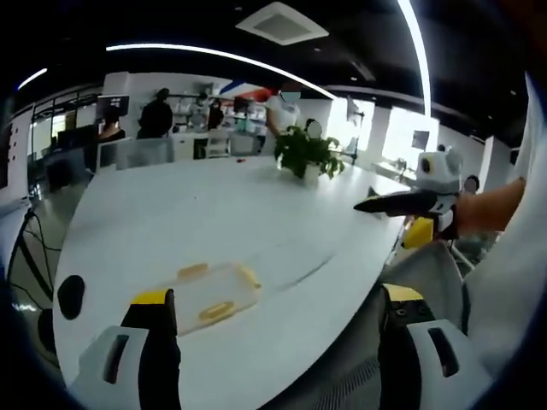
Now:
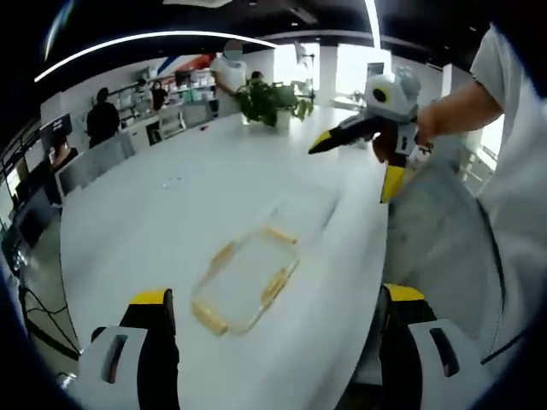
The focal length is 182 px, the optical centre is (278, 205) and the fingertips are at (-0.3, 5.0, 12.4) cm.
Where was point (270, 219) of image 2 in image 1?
[251, 259]
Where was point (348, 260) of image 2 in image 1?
[301, 319]
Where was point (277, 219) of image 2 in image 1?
[257, 262]
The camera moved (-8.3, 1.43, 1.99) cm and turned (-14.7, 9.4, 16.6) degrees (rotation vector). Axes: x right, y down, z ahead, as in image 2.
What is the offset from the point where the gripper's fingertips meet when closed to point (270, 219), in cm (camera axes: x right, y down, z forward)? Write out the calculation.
Match in image 1: (251, 259)
Lens distortion: small
With the camera's turn undone = (251, 259) rotated by (14.7, -9.4, -16.6) degrees = (232, 222)
Parallax in x = 232 − 270 = -38 px
Pixels from centre = 232 − 278 = -46 px
Depth = (focal length × move right − pixels from centre × move ahead) / parallax = (182 × (-8.3) − (-46) × 1.99) / (-38) = (-1510.6 − (-91.54)) / (-38) = -1419.06 / (-38) = 37.3 cm
Right of the camera = (x − centre x) × depth / focal length = (270 − 278) × 37.3 / 182 = -1.6 cm
Down from the camera = (y − centre y) × depth / focal length = (219 − 205) × 37.3 / 182 = 2.9 cm
Offset = (right, down, depth) − fingertips = (-1.6, 2.9, 37.3) − (-0.3, 5.0, 12.4) = (-1.3, -2.1, 24.9) cm
Would the fingertips close on that exact spot? no
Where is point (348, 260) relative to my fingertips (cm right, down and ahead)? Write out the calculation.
Match in image 1: (301, 319)
Lens distortion: large, but it has little effect on this depth
With the camera's turn undone = (301, 319) rotated by (14.7, -9.4, -16.6) degrees = (292, 255)
Parallax in x = 292 − 348 = -56 px
Pixels from centre = 292 − 278 = 14 px
Depth = (focal length × move right − pixels from centre × move ahead) / parallax = (182 × (-8.3) − 14 × 1.99) / (-56) = (-1510.6 − 27.86) / (-56) = -1538.46 / (-56) = 27.5 cm
Right of the camera ≈ 11.6 cm
Down from the camera ≈ 9.1 cm
Offset = (right, down, depth) − fingertips = (11.6, 9.1, 27.5) − (-0.3, 5.0, 12.4) = (11.9, 4.1, 15.1) cm
Would the fingertips close on that exact spot? no
